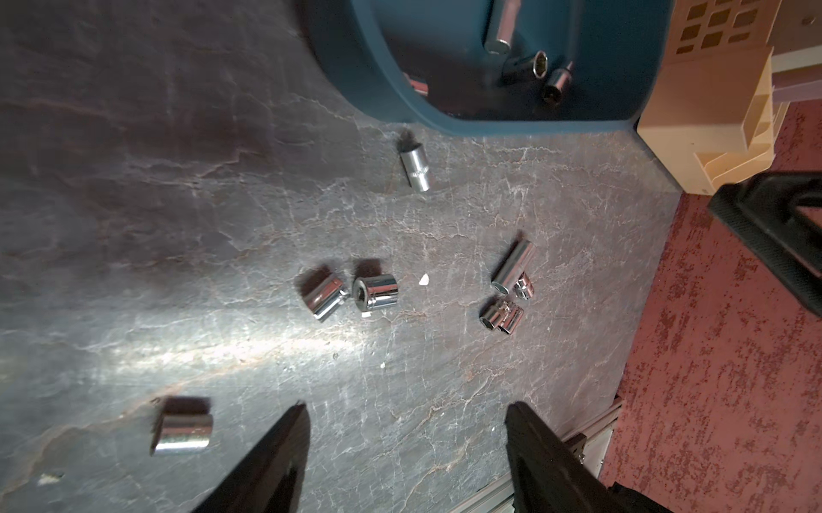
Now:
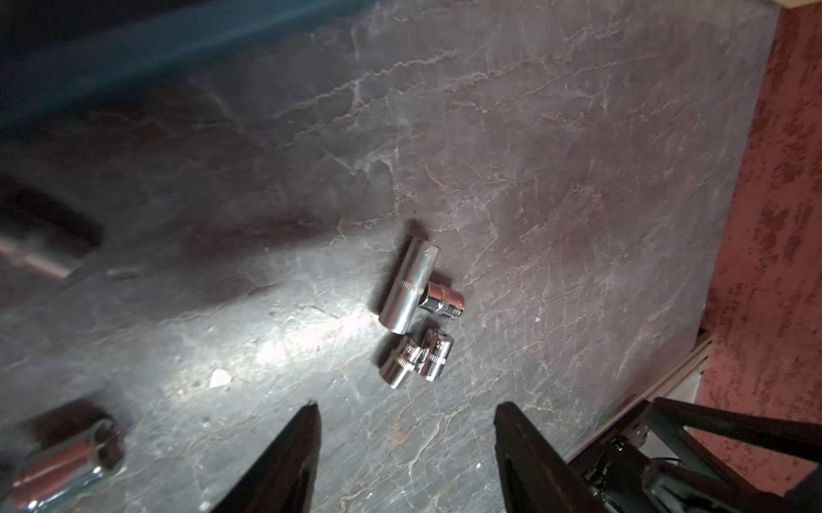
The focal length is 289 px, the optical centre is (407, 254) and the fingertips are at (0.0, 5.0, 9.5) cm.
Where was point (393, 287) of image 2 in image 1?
[505, 265]
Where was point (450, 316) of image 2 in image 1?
[523, 297]
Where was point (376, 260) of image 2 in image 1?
[501, 245]
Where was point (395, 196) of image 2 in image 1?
[519, 213]
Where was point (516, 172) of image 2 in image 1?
[564, 226]
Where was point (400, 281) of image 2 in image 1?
[512, 262]
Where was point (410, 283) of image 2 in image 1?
[520, 264]
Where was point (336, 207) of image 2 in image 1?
[498, 207]
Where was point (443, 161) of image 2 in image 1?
[541, 204]
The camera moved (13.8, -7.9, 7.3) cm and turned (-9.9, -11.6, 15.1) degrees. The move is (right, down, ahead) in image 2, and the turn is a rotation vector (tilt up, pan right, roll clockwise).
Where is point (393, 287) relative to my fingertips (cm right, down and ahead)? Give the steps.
In image 1: (505, 265)
Lens distortion: small
Corrected for the turn = (505, 265) rotated by (9.9, 11.6, -15.1) degrees = (570, 176)
Disparity in x = 570 − 393 = 177 px
Pixels from centre = 570 − 407 = 163 px
Depth = (focal length × move right − pixels from centre × move ahead) / disparity = (289 × 13.8 − 163 × 7.3) / 177 = (3988.2 − 1189.9) / 177 = 2798.3 / 177 = 15.8 cm
Right of the camera = (x − centre x) × depth / focal length = (393 − 407) × 15.8 / 289 = -0.8 cm
Down from the camera = (y − centre y) × depth / focal length = (287 − 254) × 15.8 / 289 = 1.8 cm
From the fingertips = (right, down, depth) − fingertips = (-0.8, 1.8, 15.8) − (0.0, 5.0, 9.5) = (-0.8, -3.2, 6.3) cm
Would the fingertips close on that exact spot? no
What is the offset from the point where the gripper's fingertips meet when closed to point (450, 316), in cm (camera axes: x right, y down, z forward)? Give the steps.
In image 1: (523, 297)
Lens distortion: small
Corrected for the turn = (523, 297) rotated by (9.9, 11.6, -15.1) degrees = (599, 206)
Disparity in x = 599 − 450 = 149 px
Pixels from centre = 599 − 407 = 192 px
Depth = (focal length × move right − pixels from centre × move ahead) / disparity = (289 × 13.8 − 192 × 7.3) / 149 = (3988.2 − 1401.6) / 149 = 2586.6 / 149 = 17.4 cm
Right of the camera ≈ 2.6 cm
Down from the camera ≈ 3.5 cm
From the fingertips = (right, down, depth) − fingertips = (2.6, 3.5, 17.4) − (0.0, 5.0, 9.5) = (2.6, -1.5, 7.9) cm
Would the fingertips close on that exact spot? no
